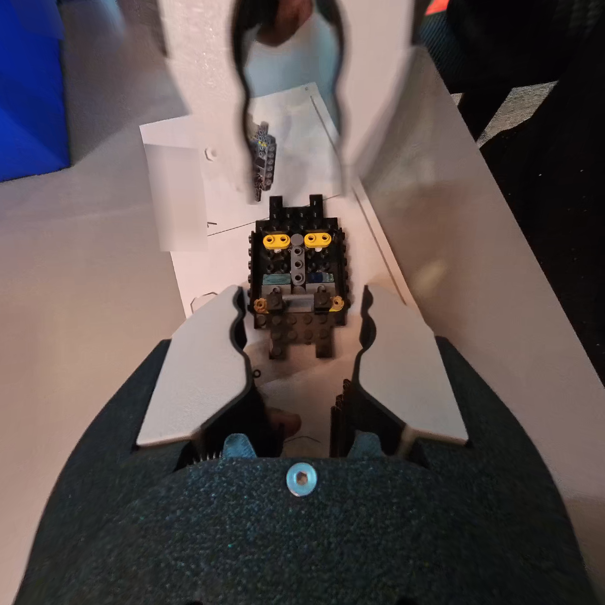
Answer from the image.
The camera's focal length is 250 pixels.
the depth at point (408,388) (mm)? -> Point (408,388) has a depth from the camera of 72 mm.
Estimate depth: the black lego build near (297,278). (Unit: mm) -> The black lego build near (297,278) has a depth from the camera of 142 mm.
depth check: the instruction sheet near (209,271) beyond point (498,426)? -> Yes.
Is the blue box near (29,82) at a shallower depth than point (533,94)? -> Yes.
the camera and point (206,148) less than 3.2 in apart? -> No.
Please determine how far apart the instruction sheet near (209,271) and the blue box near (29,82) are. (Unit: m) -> The direct distance between the instruction sheet near (209,271) and the blue box near (29,82) works out to 0.154 m.
